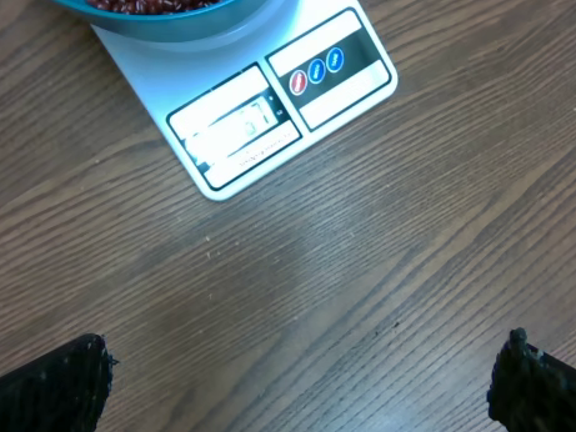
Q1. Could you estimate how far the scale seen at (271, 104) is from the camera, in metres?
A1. 0.261 m

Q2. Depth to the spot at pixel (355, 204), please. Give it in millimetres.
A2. 282 mm

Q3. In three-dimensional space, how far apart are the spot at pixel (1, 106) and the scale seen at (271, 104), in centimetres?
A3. 17.4 cm

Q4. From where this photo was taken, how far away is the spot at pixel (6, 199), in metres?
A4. 0.267 m

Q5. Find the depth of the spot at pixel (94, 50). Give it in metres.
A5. 0.272 m

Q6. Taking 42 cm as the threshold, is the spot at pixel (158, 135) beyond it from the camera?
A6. no

